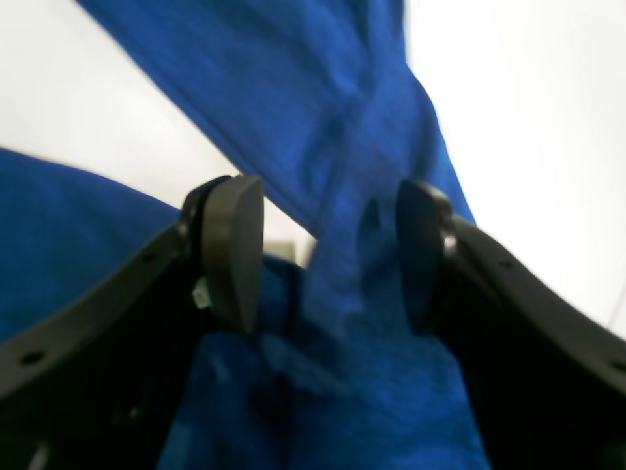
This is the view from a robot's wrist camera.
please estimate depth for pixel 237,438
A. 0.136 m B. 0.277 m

A

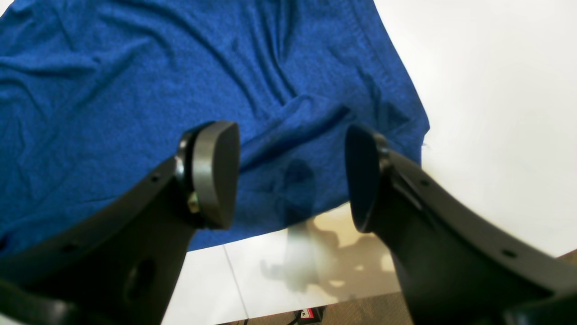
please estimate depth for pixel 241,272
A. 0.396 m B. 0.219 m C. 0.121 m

B

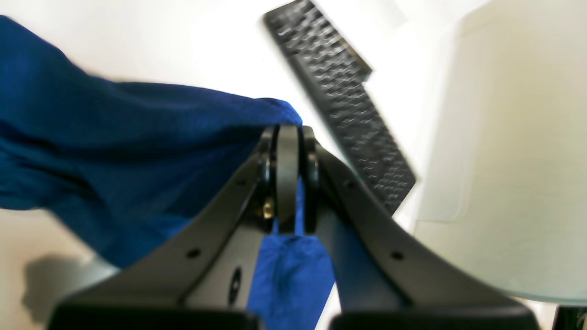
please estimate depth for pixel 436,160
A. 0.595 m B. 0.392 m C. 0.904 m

A

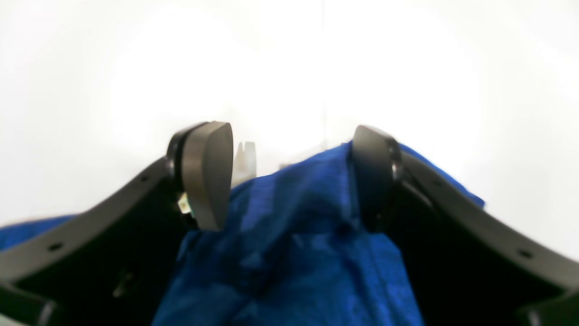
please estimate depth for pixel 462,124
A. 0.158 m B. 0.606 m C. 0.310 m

A

